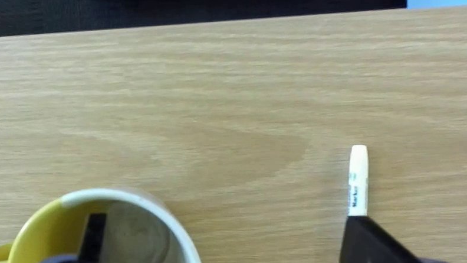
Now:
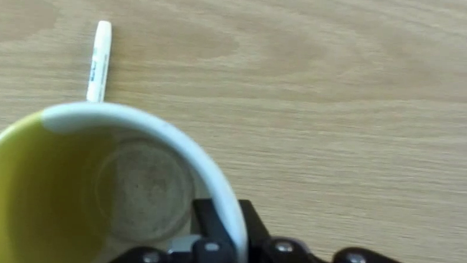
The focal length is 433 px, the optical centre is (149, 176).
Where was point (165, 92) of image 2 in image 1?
[431, 206]
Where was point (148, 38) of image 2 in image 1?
[404, 154]
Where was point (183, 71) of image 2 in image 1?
[448, 181]
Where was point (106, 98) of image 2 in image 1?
hidden
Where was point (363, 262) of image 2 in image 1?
on the gripper
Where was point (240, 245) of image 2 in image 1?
on the gripper
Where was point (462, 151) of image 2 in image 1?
out of view
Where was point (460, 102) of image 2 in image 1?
out of view
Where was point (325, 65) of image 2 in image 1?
out of view
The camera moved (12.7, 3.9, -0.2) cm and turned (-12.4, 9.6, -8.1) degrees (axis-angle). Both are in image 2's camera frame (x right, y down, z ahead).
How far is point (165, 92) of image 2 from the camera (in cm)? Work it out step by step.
Same point in image 1: (431, 206)
Lens distortion: small
Without the rotation = (431, 206) rotated by (12.4, -9.6, 8.1) degrees = (337, 145)
Shift in x = 337 - 165 = 172 px
Pixels from centre = 337 - 149 = 188 px
Depth = (focal length * move right - pixels from centre * move ahead) / shift = (433 * 12.7 - 188 * (-0.2)) / 172 = (5499.1 - (-37.6)) / 172 = 5536.7 / 172 = 32.2 cm
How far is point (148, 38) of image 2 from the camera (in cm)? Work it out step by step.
Same point in image 1: (404, 154)
Lens distortion: small
Without the rotation = (404, 154) rotated by (12.4, -9.6, 8.1) degrees = (326, 93)
Shift in x = 326 - 148 = 178 px
Pixels from centre = 326 - 149 = 177 px
Depth = (focal length * move right - pixels from centre * move ahead) / shift = (433 * 12.7 - 177 * (-0.2)) / 178 = (5499.1 - (-35.4)) / 178 = 5534.5 / 178 = 31.1 cm
